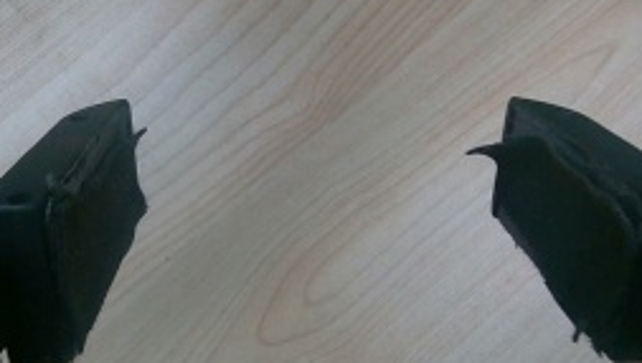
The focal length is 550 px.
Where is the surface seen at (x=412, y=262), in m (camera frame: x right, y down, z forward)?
(0.033, 0.029, 0.206)

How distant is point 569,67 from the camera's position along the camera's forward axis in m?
0.216

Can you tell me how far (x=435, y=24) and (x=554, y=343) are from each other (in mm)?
125

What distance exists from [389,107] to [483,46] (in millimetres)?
44

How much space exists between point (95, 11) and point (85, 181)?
16.1 cm

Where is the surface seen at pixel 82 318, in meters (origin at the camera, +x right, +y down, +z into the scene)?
(-0.035, 0.020, 0.080)

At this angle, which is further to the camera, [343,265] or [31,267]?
[343,265]

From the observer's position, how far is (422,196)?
0.684 ft

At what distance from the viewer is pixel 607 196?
0.078 meters

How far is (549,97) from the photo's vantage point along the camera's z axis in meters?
0.214

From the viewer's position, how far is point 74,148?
0.277 ft

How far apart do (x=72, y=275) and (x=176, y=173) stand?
133 mm

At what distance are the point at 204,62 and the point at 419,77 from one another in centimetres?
8.4

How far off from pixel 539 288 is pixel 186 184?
0.441ft

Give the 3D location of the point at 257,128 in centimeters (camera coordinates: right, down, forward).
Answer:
(-2.5, -2.1, 21.0)

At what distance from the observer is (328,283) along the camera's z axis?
0.670 ft

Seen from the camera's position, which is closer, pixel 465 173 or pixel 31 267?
pixel 31 267

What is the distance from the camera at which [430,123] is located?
0.695ft

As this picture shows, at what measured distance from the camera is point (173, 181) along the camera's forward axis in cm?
20.7

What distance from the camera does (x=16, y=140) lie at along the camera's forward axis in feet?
0.679

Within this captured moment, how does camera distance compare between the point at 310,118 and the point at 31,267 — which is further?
the point at 310,118
